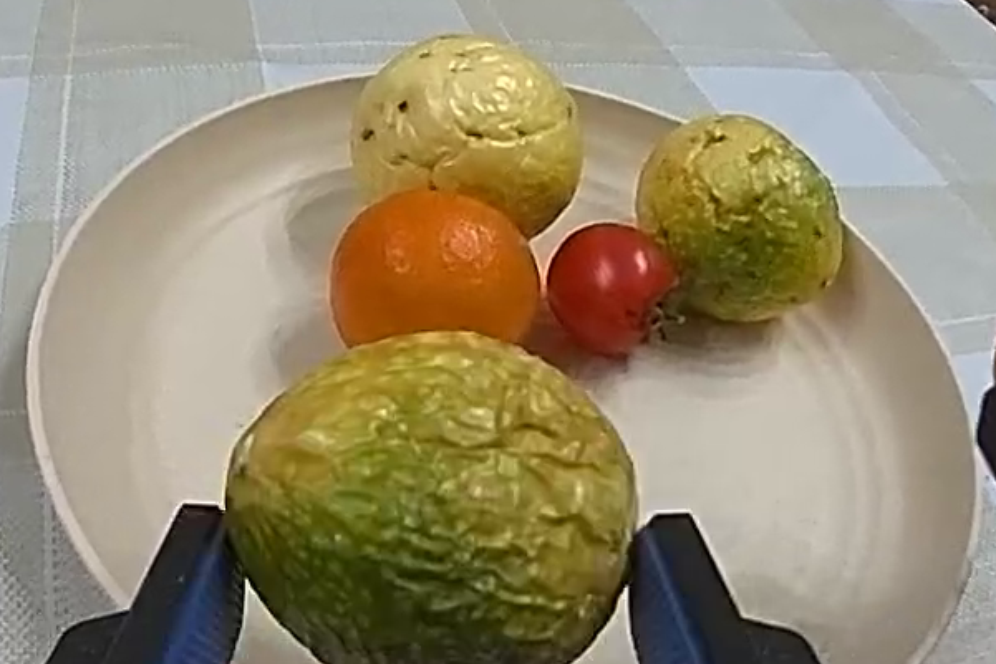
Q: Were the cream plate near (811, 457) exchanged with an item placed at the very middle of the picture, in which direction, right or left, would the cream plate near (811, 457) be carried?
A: left
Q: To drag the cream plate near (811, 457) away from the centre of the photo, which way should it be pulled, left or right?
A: right
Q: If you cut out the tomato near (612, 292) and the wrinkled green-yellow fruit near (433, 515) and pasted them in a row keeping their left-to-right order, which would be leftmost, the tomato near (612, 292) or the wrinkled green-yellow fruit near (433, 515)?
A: the wrinkled green-yellow fruit
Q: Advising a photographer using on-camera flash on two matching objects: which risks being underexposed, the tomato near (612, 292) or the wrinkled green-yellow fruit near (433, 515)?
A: the tomato
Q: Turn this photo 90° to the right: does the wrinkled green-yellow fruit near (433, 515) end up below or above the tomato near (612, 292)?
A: above
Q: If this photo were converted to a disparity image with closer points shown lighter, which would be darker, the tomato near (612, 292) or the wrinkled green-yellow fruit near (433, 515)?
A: the tomato
